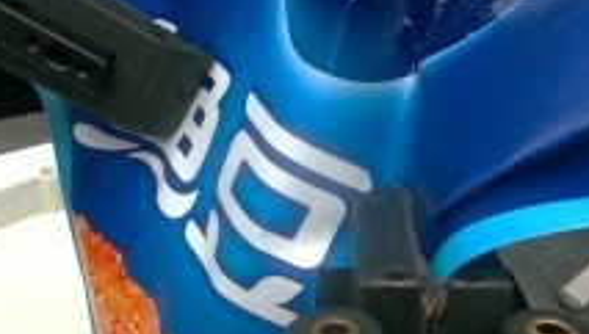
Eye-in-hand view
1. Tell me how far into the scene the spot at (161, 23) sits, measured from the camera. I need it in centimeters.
11.9 centimeters.
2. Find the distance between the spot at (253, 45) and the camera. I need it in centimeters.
11.3 centimeters.
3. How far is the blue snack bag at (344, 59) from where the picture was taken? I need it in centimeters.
10.4 centimeters.
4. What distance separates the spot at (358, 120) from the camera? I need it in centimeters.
10.8 centimeters.
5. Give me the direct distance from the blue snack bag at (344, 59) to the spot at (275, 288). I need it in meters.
0.050 meters.
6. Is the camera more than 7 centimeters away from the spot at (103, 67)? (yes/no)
Yes.
